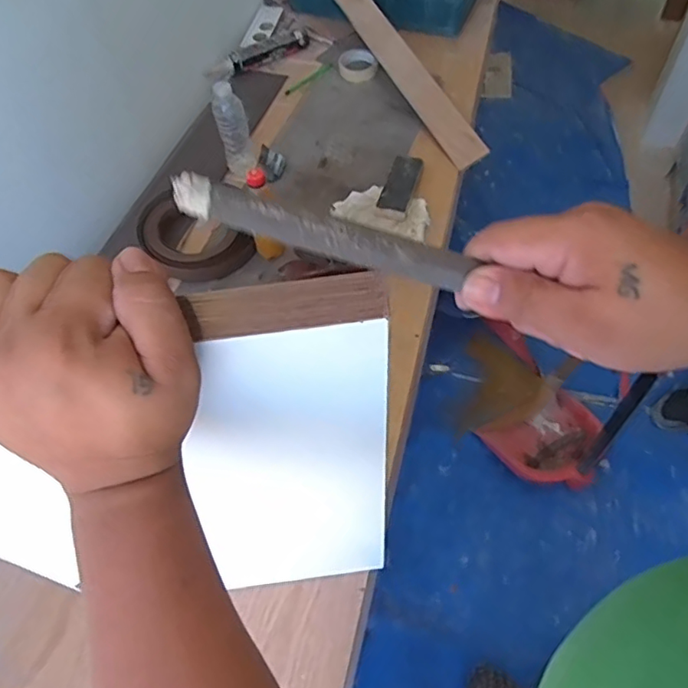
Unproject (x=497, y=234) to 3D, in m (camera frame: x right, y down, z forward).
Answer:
(0.073, -0.052, 0.265)

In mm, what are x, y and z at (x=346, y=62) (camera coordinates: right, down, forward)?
(6, -678, 1338)

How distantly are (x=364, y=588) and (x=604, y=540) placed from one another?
2.813 ft

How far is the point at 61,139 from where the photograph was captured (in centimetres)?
119.6

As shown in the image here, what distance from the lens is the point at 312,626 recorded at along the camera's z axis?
2.202 feet

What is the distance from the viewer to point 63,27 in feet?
3.816

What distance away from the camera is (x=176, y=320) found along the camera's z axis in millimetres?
236

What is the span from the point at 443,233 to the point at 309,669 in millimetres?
718

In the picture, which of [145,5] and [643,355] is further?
[145,5]

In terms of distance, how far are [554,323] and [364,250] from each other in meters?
0.092

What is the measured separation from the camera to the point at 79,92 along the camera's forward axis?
121.3 centimetres

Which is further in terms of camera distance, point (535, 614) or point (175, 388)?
point (535, 614)

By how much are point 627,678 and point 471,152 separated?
0.987 m

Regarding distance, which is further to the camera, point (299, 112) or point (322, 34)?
point (322, 34)

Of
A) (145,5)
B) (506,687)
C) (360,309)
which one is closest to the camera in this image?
(360,309)

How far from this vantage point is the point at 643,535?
1308mm

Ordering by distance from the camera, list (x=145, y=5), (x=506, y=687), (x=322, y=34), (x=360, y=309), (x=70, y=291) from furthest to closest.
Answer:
(x=322, y=34)
(x=145, y=5)
(x=506, y=687)
(x=360, y=309)
(x=70, y=291)

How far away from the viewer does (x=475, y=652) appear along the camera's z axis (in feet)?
3.855

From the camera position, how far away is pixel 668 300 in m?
0.229

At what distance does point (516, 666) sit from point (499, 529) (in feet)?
0.895

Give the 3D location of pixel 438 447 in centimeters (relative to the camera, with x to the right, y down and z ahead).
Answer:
(24.4, 26.7, 143.1)

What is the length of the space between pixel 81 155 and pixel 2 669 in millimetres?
998

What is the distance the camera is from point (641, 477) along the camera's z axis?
1.417 m
